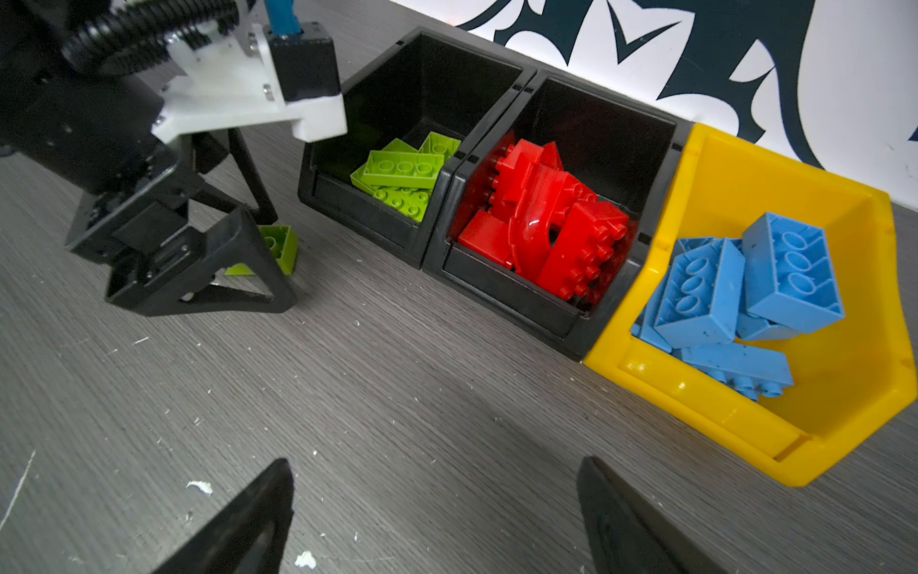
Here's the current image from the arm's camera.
[INFO] lateral correction for the end black bin located at (619, 140): Right.
[INFO] the lime green lego located at (278, 236) forward separation from the jaw tips along the tool axis: 8 inches.
[INFO] the lime green lego located at (278, 236) left-right offset relative to the gripper: 5 inches left.
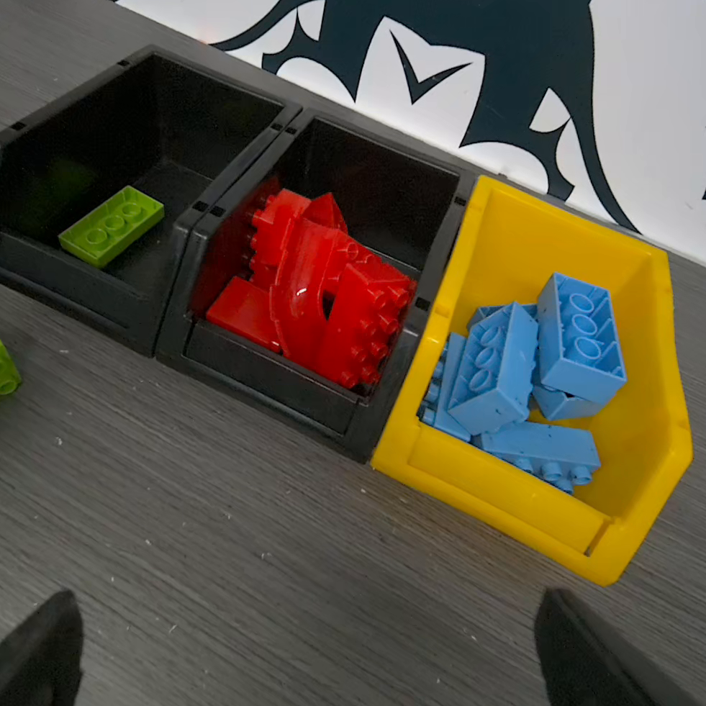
[INFO] lateral correction for the end black bin located at (160, 127): Left.
[INFO] the yellow container located at (519, 241) forward separation from the jaw tips along the tool axis: 9 inches.
[INFO] the yellow container located at (519, 241) left-right offset relative to the gripper: 5 inches right.
